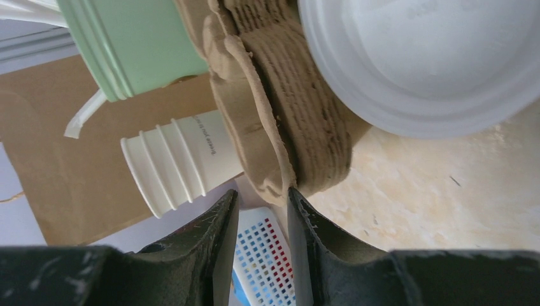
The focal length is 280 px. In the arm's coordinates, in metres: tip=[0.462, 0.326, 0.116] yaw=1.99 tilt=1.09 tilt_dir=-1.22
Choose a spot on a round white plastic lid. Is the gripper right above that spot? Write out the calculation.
Round white plastic lid: pixel (428, 63)
Where the gripper would land: (388, 139)
Error right in the image ≈ 0.024 m
Error up in the image ≈ 0.075 m
Image right, in the arm's axes = (cos(yaw), sin(yaw)) = (cos(1.99), sin(1.99)) = (-0.407, 0.913)
Image up, in the arm's axes = (-sin(yaw), cos(yaw)) = (-0.913, -0.407)
Move = error right × image right + error up × image up = 0.024 × (-0.407, 0.913) + 0.075 × (-0.913, -0.407) = (-0.078, -0.009) m
New position = tip + move = (0.462, 0.326) + (-0.078, -0.009) = (0.384, 0.317) m
Distance to move = √((-0.078)² + (-0.009)²) = 0.079 m
Lined up (within 0.02 m)? 0.079 ≥ 0.02, so no
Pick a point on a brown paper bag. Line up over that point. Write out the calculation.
Brown paper bag: pixel (83, 194)
Where the gripper would land: (388, 139)
Error right in the image ≈ -0.231 m
Error up in the image ≈ -0.190 m
Image right, in the arm's axes = (cos(yaw), sin(yaw)) = (cos(1.99), sin(1.99)) = (-0.407, 0.913)
Image up, in the arm's axes = (-sin(yaw), cos(yaw)) = (-0.913, -0.407)
Move = error right × image right + error up × image up = -0.231 × (-0.407, 0.913) + (-0.190) × (-0.913, -0.407) = (0.267, -0.134) m
New position = tip + move = (0.462, 0.326) + (0.267, -0.134) = (0.729, 0.192) m
Distance to move = √(0.267² + (-0.134)²) = 0.299 m
Lined up to begin with (within 0.02 m)? 0.299 ≥ 0.02, so no
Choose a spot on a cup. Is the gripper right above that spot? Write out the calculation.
Cup: pixel (183, 160)
Where the gripper would land: (388, 139)
Error right in the image ≈ -0.109 m
Error up in the image ≈ -0.068 m
Image right, in the arm's axes = (cos(yaw), sin(yaw)) = (cos(1.99), sin(1.99)) = (-0.407, 0.913)
Image up, in the arm's axes = (-sin(yaw), cos(yaw)) = (-0.913, -0.407)
Move = error right × image right + error up × image up = -0.109 × (-0.407, 0.913) + (-0.068) × (-0.913, -0.407) = (0.106, -0.072) m
New position = tip + move = (0.462, 0.326) + (0.106, -0.072) = (0.568, 0.254) m
Distance to move = √(0.106² + (-0.072)²) = 0.128 m
Lined up (within 0.02 m)? 0.128 ≥ 0.02, so no
